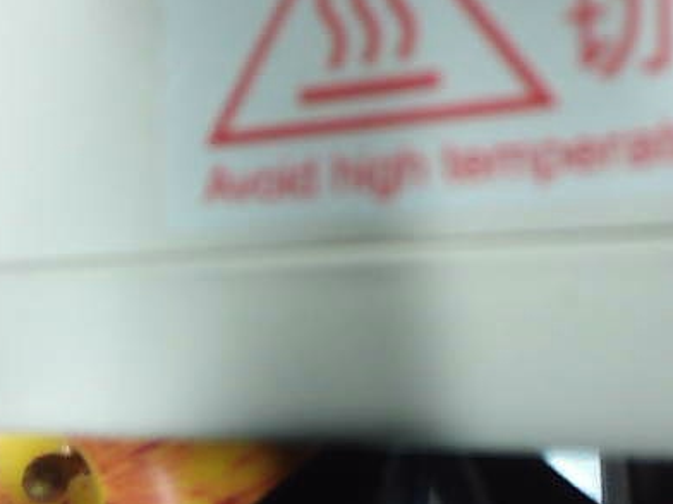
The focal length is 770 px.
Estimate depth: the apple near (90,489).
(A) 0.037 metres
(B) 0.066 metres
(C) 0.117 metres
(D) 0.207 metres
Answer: C
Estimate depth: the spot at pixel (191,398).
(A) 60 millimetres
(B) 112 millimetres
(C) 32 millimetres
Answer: A
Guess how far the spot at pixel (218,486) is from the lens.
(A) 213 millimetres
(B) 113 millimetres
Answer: B
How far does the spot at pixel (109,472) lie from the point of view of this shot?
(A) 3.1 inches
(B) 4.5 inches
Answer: B
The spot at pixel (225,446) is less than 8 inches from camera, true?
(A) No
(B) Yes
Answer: B
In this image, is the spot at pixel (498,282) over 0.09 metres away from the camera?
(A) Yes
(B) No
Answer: B
